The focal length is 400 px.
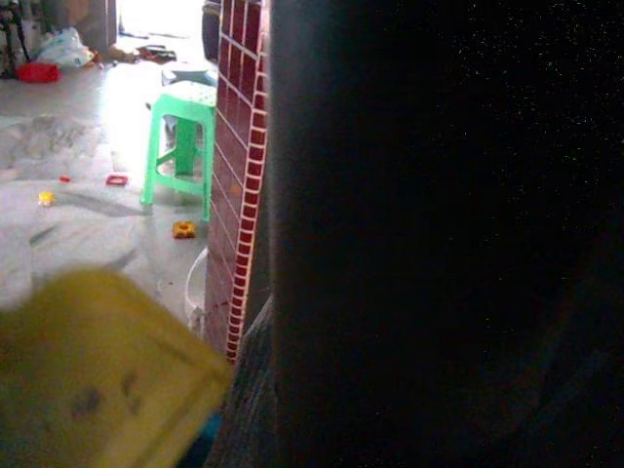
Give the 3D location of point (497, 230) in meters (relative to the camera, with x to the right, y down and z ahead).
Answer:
(0.027, 0.000, 0.056)

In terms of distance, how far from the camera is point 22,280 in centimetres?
102.0

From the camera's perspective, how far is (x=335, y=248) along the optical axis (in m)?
0.06

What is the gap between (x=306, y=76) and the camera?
5.1 cm

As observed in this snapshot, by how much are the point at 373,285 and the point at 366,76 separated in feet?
0.10

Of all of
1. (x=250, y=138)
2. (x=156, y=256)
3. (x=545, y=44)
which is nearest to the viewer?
(x=545, y=44)

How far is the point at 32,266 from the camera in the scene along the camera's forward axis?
1.06 meters

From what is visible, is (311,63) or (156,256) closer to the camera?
(311,63)

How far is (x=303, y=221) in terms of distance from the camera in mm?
59

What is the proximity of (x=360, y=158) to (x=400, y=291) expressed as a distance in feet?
0.07

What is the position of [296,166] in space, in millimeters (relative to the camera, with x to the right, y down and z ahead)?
(-2, -9, 56)

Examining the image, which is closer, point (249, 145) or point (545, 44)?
point (545, 44)

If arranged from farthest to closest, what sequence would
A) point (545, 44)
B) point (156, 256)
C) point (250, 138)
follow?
point (156, 256) → point (250, 138) → point (545, 44)

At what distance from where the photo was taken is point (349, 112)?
5.2cm

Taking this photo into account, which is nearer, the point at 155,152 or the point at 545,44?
the point at 545,44

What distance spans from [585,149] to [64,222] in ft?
4.71

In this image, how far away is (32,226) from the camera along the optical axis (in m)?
1.20

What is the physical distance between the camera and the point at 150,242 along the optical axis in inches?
48.34

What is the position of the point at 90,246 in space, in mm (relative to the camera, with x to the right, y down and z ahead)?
(-650, 53, 1166)

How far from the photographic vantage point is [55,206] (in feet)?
4.25

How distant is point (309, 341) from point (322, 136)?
0.113ft

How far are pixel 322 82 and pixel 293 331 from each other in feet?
0.13

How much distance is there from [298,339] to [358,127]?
37mm
